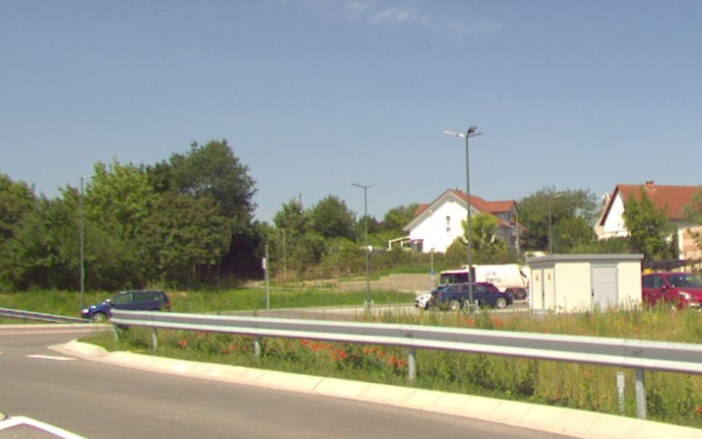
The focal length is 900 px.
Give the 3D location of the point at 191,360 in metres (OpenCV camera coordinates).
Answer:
(-2.74, 2.45, 16.82)

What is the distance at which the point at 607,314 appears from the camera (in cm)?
2641

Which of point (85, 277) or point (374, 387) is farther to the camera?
point (85, 277)

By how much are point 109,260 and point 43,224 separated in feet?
17.5

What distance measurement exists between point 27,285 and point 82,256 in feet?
14.9

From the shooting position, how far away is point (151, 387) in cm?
1353

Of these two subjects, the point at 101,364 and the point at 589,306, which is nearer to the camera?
the point at 101,364

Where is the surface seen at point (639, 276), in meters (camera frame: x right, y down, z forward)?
(9.76, 1.87, 29.16)

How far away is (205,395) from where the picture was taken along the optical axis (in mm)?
12549

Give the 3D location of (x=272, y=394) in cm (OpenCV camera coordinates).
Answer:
(-98, 226, 1228)

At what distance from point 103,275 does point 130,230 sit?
210 inches

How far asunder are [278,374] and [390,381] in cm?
249

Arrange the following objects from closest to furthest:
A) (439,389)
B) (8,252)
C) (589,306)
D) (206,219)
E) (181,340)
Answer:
1. (439,389)
2. (181,340)
3. (589,306)
4. (8,252)
5. (206,219)

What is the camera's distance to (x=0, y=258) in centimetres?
7449

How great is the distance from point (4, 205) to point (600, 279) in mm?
68316

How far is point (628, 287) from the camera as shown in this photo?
29.0m

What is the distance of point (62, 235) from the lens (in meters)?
74.8

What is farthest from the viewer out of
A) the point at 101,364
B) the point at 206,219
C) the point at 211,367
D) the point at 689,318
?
the point at 206,219

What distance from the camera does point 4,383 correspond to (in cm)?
1452

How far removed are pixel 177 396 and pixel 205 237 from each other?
68.7m

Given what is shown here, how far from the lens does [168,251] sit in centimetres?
7880

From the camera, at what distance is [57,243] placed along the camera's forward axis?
74.4 meters

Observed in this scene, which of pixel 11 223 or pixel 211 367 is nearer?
pixel 211 367
